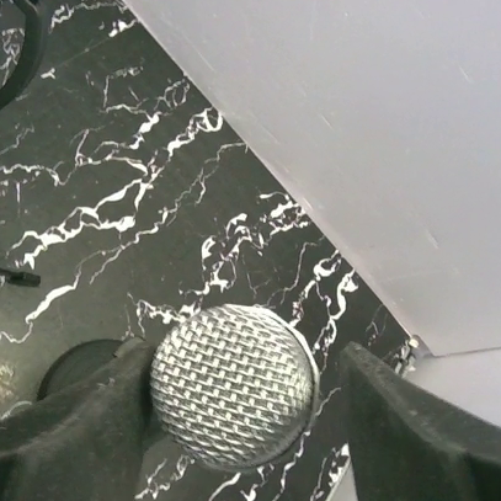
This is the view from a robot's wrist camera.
Is the microphone seen at (235, 373)'s width under 30mm?
(a) No
(b) Yes
(a) No
Estimate the distance from the camera to the microphone seen at (235, 373).
(a) 478mm
(b) 914mm
(c) 250mm
(d) 131mm
(d) 131mm
